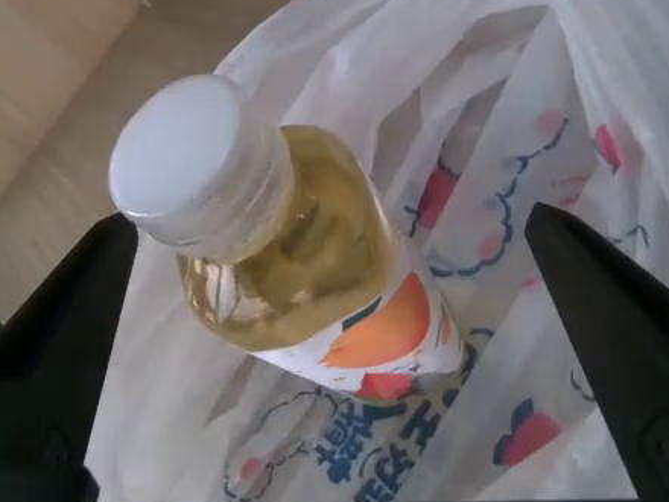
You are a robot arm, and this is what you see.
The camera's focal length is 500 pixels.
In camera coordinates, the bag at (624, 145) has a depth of 22.1 centimeters.
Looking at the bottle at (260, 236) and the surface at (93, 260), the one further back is the bottle at (260, 236).
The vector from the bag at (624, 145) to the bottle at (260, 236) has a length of 17.9 centimeters.
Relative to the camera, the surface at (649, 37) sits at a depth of 18.9 centimeters.
